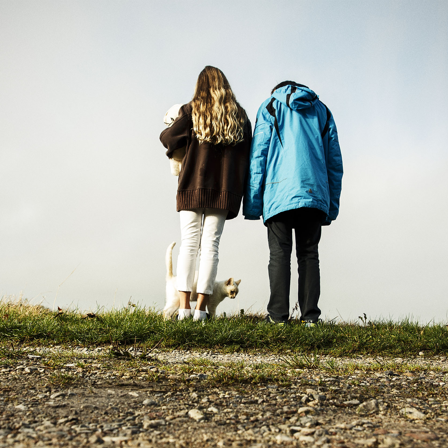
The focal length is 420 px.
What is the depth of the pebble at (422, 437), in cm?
185.8
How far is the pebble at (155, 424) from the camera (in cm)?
191.1
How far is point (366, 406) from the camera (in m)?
2.23
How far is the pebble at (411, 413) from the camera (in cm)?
216.2
